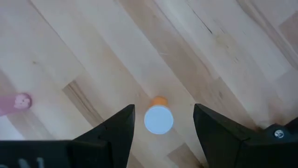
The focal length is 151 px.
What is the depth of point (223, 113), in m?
0.194
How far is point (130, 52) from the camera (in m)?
0.192
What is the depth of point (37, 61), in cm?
20.0
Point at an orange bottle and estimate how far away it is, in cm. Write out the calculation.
Position in the image: (158, 117)
Edges: (145, 115), (172, 115)
Apparent span = 172 − 145 = 27 px
Physical span ≈ 2.5 cm
Distance from the camera = focal length × physical span / apparent span = 151 × 2.5 / 27 = 14.0 cm
